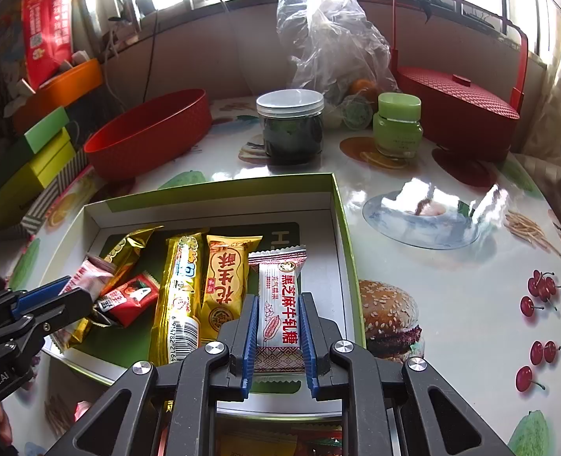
(1) Which one is farther, camera-wise: the small green jar at 397,128 or the pink wrapper at 89,277?
Solution: I'd go with the small green jar.
(2) Between the surface at 174,331 and the long gold bar at 181,289, how much farther out is the latter (inches)?
Solution: 0.9 inches behind.
(3) Work out how far the box at 340,214 is from the yellow peanut bar at 224,281. Use inches.
Solution: Looks like 3.1 inches.
(4) Estimate the camera's range to the surface at 189,327. Use inches.
Solution: Approximately 4.0 inches.
(5) How far from the camera would you say the yellow peanut bar at 224,281 is (inches)?
Solution: It's roughly 5.2 inches from the lens.
